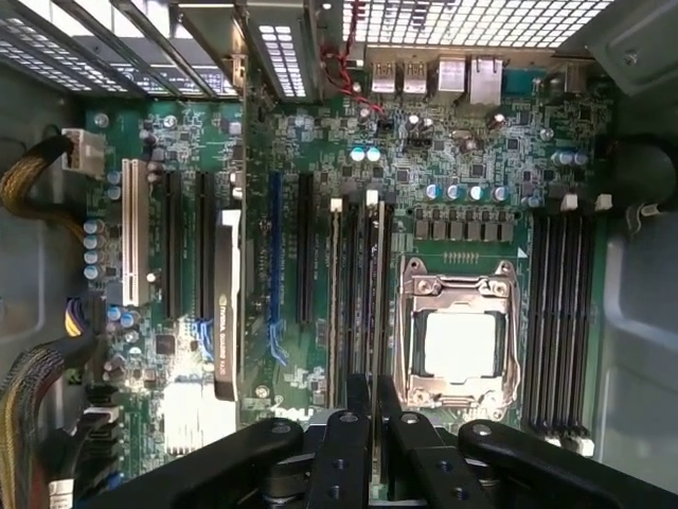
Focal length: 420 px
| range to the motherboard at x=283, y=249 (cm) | 25.7 |
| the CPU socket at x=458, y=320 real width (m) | 0.074 |
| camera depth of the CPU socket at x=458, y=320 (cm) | 25.4 |
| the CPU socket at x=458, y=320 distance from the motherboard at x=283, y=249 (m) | 0.115 |
